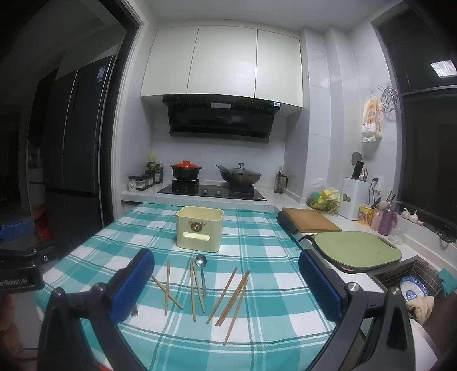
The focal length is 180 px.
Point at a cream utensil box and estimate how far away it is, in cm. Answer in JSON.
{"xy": [199, 226], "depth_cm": 57.6}
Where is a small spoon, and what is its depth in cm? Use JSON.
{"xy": [200, 259], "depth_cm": 51.7}
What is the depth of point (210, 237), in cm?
58.5
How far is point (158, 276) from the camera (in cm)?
43.1
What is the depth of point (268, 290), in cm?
41.7
